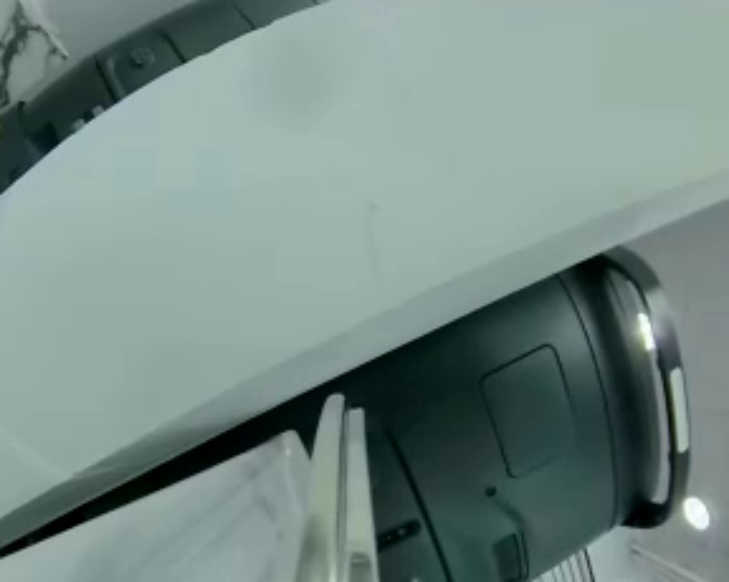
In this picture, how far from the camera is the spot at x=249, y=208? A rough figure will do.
Approx. 20 cm
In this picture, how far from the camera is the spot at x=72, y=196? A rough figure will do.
Approx. 19 cm
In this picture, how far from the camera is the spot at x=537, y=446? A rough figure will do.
Approx. 50 cm
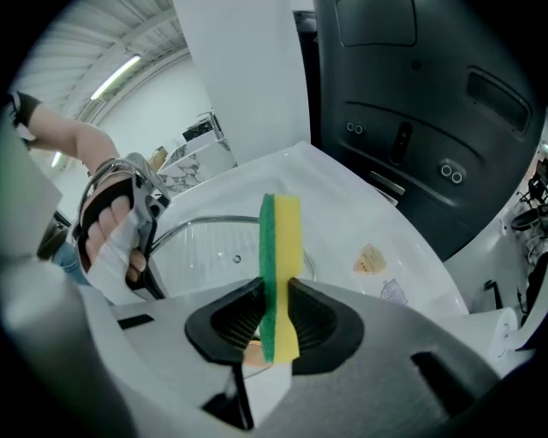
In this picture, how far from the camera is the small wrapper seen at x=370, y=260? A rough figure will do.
Approx. 14 cm
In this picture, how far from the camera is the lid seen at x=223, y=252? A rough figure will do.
Approx. 23 cm
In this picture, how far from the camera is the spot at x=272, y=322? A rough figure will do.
Approx. 10 cm
